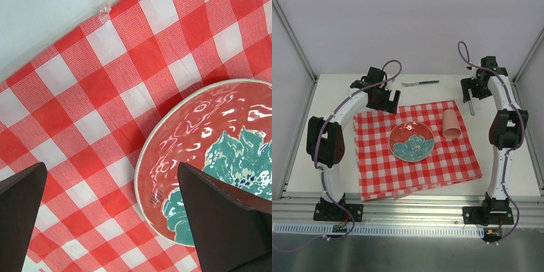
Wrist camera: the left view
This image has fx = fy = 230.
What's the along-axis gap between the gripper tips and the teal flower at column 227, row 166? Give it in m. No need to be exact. 0.07 m more.
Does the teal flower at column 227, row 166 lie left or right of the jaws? Right, I think.
